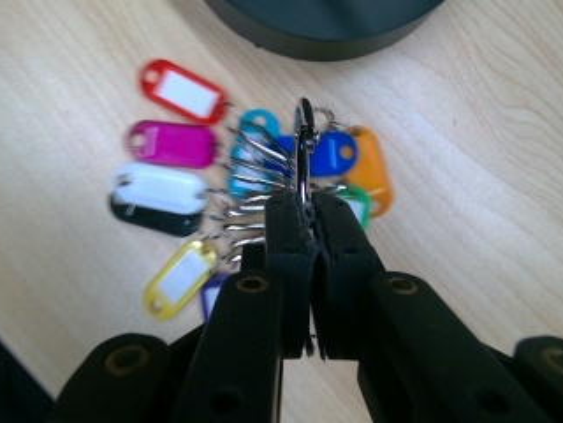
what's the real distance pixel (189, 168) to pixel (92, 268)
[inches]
2.9 in

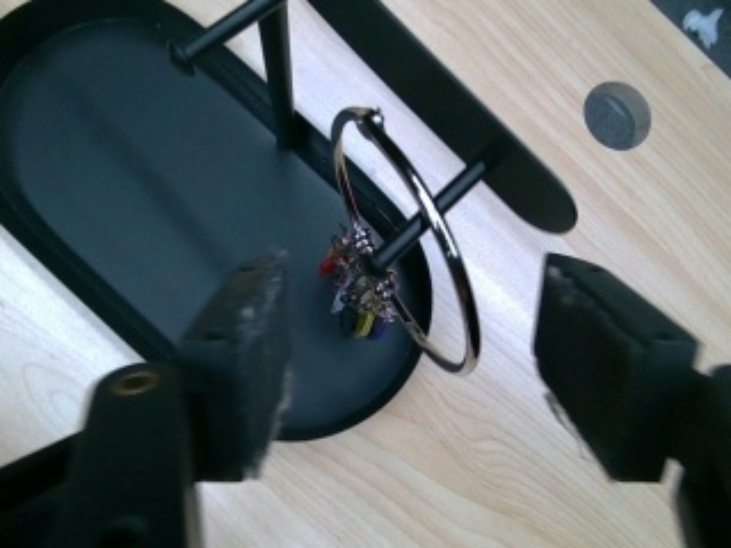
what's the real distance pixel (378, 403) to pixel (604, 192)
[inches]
8.1 in

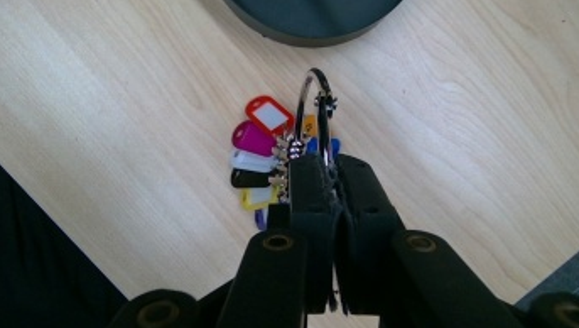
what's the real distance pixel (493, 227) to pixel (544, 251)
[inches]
1.9 in

